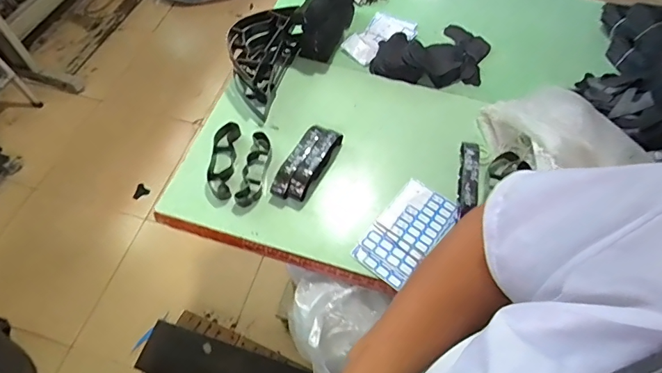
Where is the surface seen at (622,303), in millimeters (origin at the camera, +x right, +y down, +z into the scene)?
(139, 56, 207)

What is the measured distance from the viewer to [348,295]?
0.834 meters

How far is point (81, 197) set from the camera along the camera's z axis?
1792 mm

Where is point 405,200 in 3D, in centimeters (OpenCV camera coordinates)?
(15.7, 3.0, 92.0)

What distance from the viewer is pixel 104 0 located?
7.567 ft

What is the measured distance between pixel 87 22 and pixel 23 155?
0.763 m

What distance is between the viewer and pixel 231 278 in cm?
158.2

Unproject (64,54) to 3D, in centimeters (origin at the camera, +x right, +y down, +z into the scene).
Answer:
(-125.7, -62.1, 204.4)

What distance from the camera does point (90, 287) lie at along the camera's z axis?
157.6cm

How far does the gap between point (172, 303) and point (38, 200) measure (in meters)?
0.744

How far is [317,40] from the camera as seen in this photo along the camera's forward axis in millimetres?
1060

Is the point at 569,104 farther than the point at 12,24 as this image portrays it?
No

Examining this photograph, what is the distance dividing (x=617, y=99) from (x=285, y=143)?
788 millimetres

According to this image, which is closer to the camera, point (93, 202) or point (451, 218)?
point (451, 218)

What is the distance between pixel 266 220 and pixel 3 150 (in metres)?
1.589

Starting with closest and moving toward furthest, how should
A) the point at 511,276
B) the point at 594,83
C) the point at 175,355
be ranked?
the point at 511,276
the point at 594,83
the point at 175,355

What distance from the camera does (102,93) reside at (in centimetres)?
201.0

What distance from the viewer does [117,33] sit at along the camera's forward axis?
84.82 inches

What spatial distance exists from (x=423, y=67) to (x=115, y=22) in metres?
1.795

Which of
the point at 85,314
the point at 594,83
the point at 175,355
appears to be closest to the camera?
the point at 594,83

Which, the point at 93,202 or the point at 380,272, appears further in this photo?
the point at 93,202

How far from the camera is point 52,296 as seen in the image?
156.1 cm

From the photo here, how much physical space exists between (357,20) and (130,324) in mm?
1285
